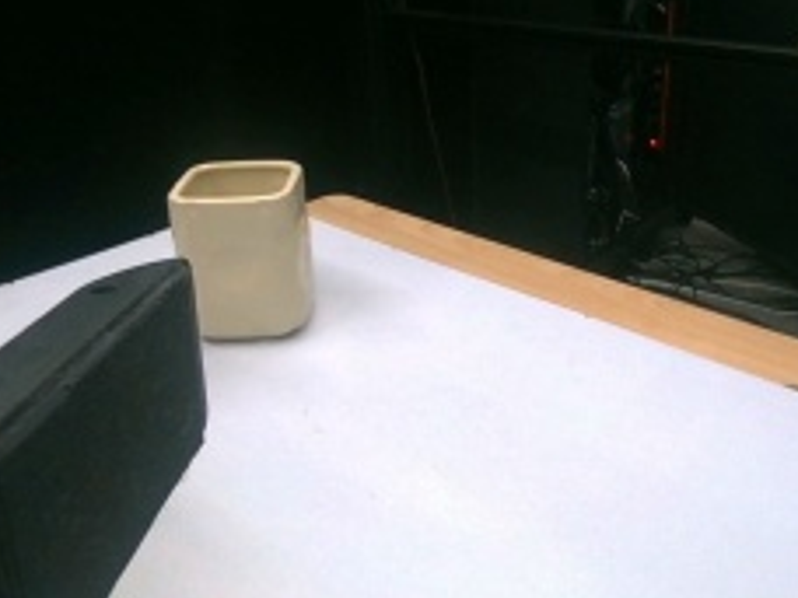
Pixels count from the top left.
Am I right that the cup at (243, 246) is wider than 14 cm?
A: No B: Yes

A

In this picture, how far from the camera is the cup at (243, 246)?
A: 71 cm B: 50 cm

B

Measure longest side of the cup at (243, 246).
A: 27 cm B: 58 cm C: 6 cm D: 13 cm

D

